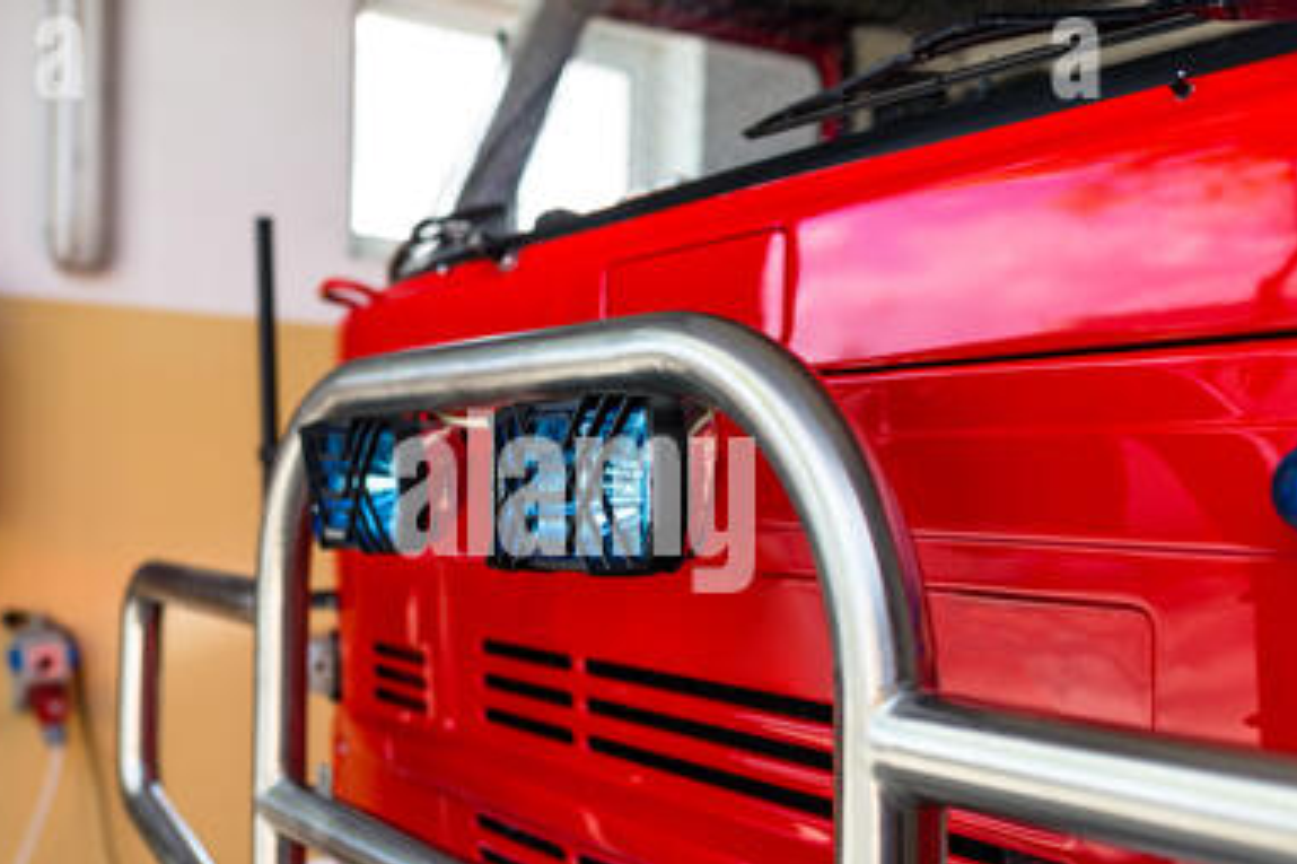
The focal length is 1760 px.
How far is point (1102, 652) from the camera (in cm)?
167.9
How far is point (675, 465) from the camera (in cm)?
168.4
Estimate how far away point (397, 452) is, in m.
2.00
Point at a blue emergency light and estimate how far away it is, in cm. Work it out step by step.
Pixel: (590, 486)
Opposite edges: (496, 513), (682, 459)
Apparent span = sqrt((682 - 496)^2 + (513 - 459)^2) = 194 px
True span: about 19.0 cm
Distance from the camera = focal length * true span / apparent span = 1760 * 19.0 / 194 = 172.4 cm
